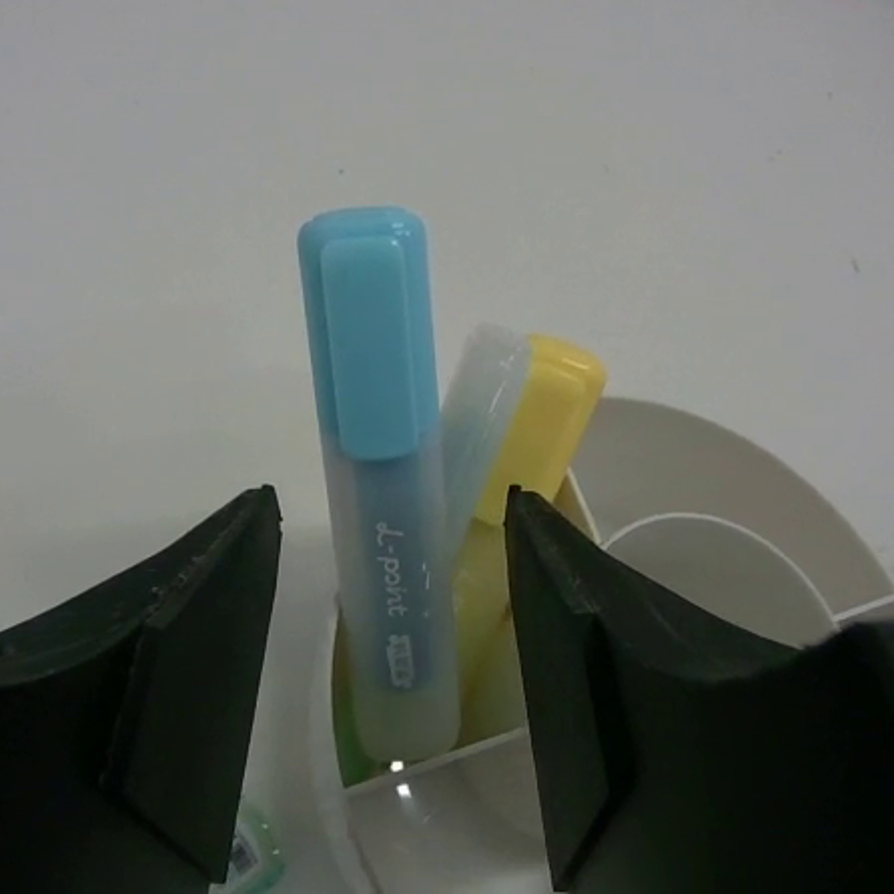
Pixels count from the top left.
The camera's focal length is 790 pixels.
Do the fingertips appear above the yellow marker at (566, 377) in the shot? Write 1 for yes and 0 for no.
0.
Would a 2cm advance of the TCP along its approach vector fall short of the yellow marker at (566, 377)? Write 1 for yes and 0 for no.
1
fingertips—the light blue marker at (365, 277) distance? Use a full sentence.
The Euclidean distance from the gripper fingertips to the light blue marker at (365, 277) is 4.7cm.
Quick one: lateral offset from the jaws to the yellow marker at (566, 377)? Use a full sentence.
The TCP must translate sideways to align with the yellow marker at (566, 377), by 3.8cm to the right.
